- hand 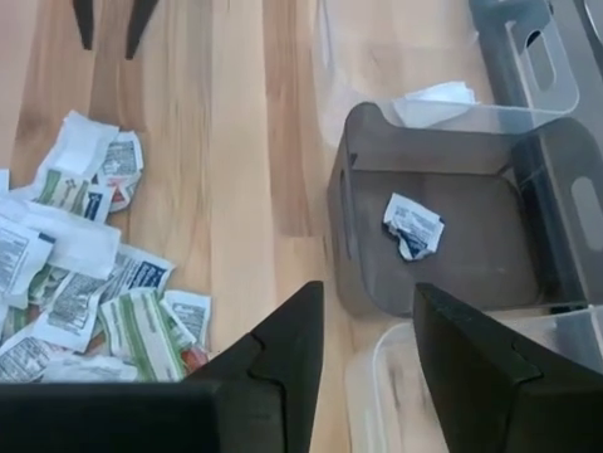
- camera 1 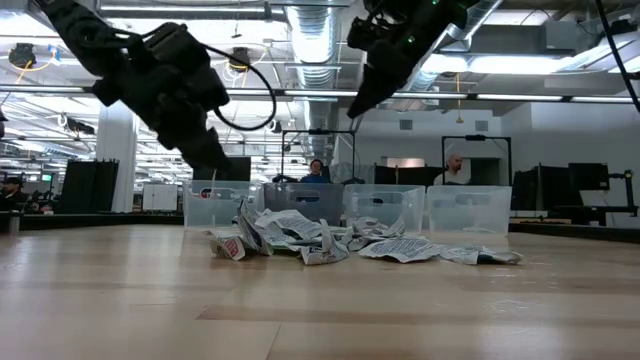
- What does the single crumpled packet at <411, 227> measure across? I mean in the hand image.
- 4.6 centimetres
